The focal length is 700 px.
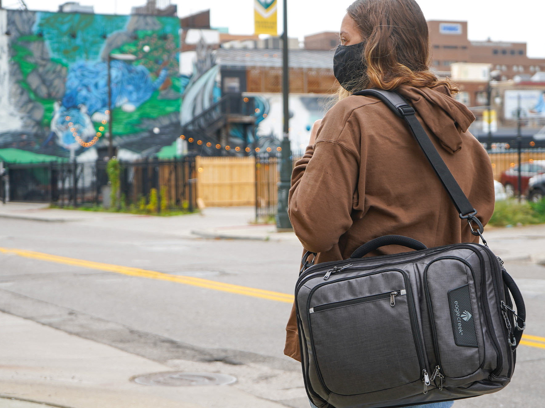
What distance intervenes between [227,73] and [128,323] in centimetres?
4614

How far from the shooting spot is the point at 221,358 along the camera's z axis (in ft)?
19.1

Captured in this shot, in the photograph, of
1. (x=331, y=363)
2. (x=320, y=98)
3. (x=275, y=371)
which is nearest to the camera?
(x=331, y=363)

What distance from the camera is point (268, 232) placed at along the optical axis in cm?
1744

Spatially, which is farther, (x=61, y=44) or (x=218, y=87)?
(x=218, y=87)

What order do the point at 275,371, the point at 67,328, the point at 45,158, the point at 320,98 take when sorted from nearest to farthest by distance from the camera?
the point at 275,371, the point at 67,328, the point at 45,158, the point at 320,98

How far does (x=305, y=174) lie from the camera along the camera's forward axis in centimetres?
193

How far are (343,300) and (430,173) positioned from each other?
447mm

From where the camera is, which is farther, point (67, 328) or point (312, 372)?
point (67, 328)

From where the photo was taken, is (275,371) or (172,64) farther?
(172,64)

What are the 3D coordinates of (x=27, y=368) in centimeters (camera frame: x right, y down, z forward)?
(-184, 123, 524)

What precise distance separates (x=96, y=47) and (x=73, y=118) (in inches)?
185

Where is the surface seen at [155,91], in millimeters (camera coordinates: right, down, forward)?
(-7221, -6975, 43238)

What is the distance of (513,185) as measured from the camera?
27.5 metres

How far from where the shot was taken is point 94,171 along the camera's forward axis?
30.3 meters

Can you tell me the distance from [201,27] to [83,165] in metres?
46.3

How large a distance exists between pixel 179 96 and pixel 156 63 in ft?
8.03

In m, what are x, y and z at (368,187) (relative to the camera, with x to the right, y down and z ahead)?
(0.27, -0.05, 1.95)

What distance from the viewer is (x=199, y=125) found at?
4409 centimetres

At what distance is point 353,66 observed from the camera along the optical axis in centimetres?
214

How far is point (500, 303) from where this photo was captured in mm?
1900

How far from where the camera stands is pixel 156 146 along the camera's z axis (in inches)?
1714

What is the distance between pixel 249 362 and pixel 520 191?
17770 mm
